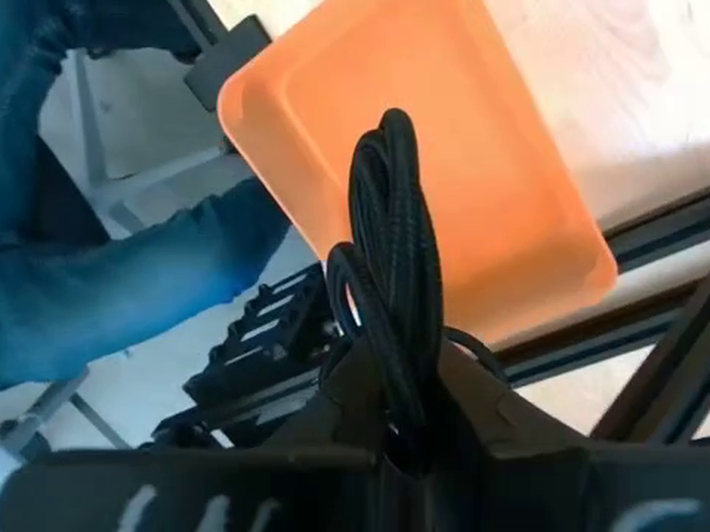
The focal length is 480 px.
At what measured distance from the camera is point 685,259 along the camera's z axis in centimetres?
26.0

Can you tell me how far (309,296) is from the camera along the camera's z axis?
1.456 ft

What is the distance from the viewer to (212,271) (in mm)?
581

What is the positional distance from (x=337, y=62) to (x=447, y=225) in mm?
114

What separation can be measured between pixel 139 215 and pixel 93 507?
4.417 ft

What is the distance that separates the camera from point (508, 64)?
24.8 centimetres

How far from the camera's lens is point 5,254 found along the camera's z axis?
0.589 m

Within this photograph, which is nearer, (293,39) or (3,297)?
(293,39)

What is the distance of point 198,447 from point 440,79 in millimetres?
344

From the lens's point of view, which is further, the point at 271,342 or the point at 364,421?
the point at 271,342

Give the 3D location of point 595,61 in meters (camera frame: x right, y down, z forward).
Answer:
(0.119, -0.101, 0.238)

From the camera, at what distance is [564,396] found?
320 millimetres

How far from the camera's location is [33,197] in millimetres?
647

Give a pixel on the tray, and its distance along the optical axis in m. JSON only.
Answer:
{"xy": [460, 147], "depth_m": 0.273}

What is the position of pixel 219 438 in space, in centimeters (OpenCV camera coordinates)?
(-11.6, 14.8, 40.9)

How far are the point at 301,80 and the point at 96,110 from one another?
3.596 ft

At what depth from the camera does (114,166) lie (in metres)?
1.211
